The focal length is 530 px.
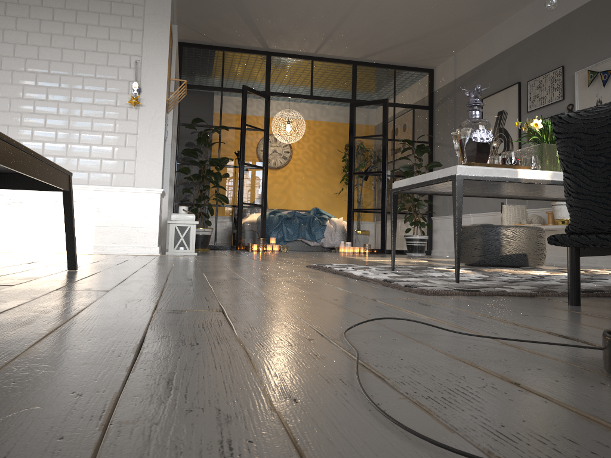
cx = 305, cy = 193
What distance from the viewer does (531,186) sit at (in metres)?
2.51

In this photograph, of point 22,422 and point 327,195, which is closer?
point 22,422

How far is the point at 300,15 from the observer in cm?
665

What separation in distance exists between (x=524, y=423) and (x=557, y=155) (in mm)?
2362

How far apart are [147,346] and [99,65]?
4.42 meters

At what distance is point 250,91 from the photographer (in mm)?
7507

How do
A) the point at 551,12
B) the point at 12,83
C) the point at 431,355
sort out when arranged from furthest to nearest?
the point at 551,12, the point at 12,83, the point at 431,355

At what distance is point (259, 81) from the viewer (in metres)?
7.91

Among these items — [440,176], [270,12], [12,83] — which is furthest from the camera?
[270,12]

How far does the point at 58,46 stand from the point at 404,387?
15.9 ft

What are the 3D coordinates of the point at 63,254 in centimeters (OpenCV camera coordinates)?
(-196, 50, 427)

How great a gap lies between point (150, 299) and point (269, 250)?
5.93 meters

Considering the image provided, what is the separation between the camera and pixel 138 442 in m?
0.44

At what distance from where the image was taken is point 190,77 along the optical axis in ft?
25.2

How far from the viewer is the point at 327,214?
885cm

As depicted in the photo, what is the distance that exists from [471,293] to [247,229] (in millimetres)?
5752

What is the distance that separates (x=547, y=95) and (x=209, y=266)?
14.4 ft

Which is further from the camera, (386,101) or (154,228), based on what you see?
(386,101)

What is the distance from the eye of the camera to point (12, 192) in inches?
177

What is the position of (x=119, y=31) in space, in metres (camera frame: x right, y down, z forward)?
(-1.68, -1.45, 4.76)

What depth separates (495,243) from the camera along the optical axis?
4.19 m

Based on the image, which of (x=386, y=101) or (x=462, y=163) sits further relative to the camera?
(x=386, y=101)

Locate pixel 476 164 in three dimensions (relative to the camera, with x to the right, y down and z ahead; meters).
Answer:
(0.74, -0.12, 2.27)
